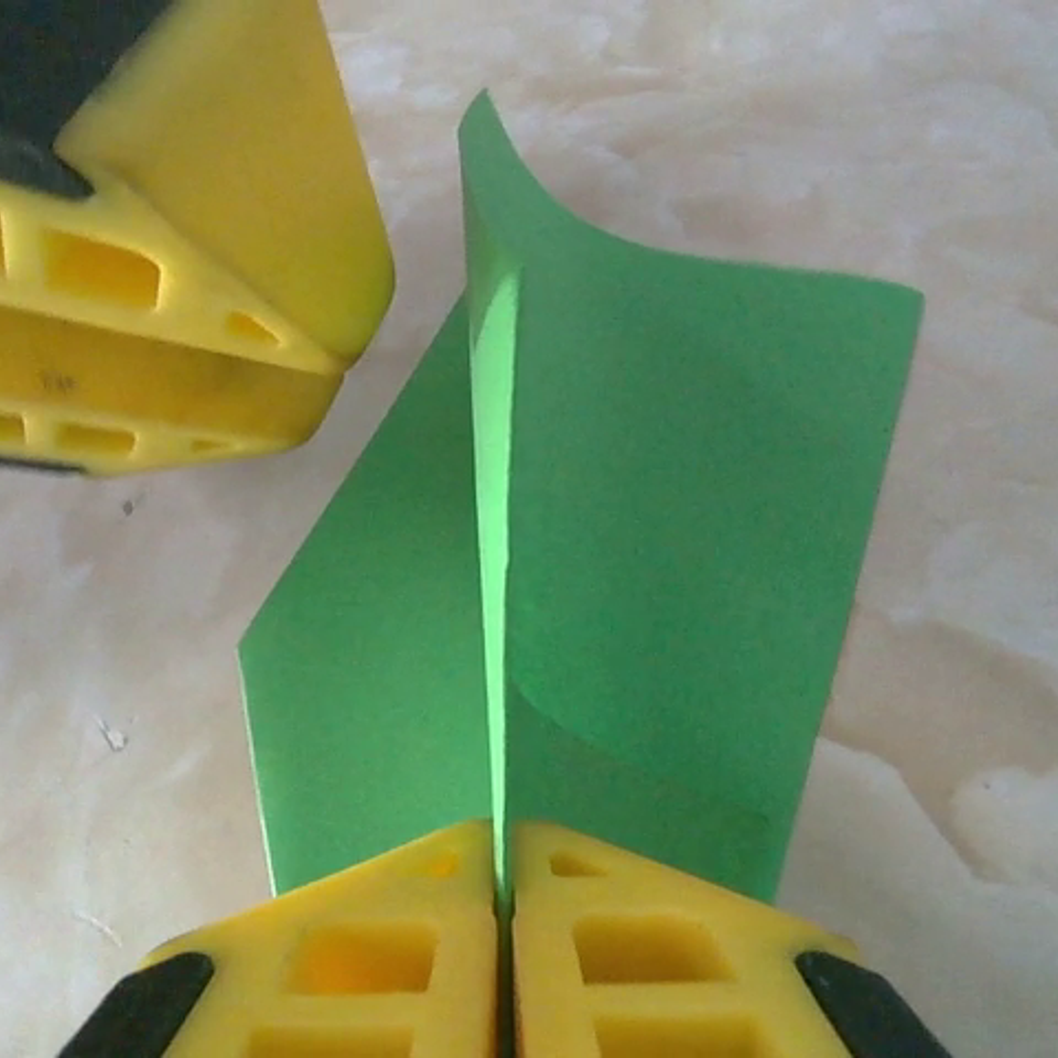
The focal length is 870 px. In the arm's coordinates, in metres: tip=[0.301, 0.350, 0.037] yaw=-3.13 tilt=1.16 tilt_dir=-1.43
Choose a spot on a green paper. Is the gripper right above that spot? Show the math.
Green paper: at (675, 446)
Going straight down, the gripper lands at: (565, 929)
Gap right in the image ≈ 0.025 m
Gap up in the image ≈ 0.077 m
Image right, in the arm's axes = (cos(yaw), sin(yaw)) = (cos(-3.13), sin(-3.13)) = (-1.000, -0.012)
Image up, in the arm's axes = (-sin(yaw), cos(yaw)) = (0.012, -1.000)
Move = gap right · image right + gap up · image up = 0.025 · (-1.000, -0.012) + 0.077 · (0.012, -1.000) = (-0.024, -0.077) m
Target = tip + move = (0.301, 0.350) + (-0.024, -0.077) = (0.277, 0.273) m
Distance to move = √((-0.024)² + (-0.077)²) = 0.081 m
Lined up (within 0.02 m)? 0.081 ≥ 0.02, so no
